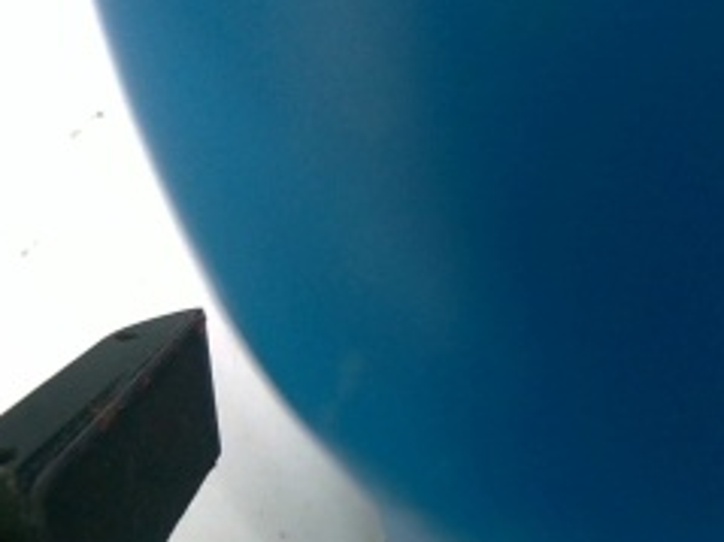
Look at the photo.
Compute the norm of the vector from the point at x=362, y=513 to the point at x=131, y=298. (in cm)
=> It comes to 9.9 centimeters.
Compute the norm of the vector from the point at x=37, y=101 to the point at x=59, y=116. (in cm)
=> It comes to 1.4 centimeters.
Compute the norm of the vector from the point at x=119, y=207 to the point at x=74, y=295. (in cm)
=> It comes to 3.5 centimeters.
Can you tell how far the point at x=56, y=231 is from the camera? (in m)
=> About 0.232 meters.
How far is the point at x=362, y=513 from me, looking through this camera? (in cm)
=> Somewhere near 16.3 centimeters.
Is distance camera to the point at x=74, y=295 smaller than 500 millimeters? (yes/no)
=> yes
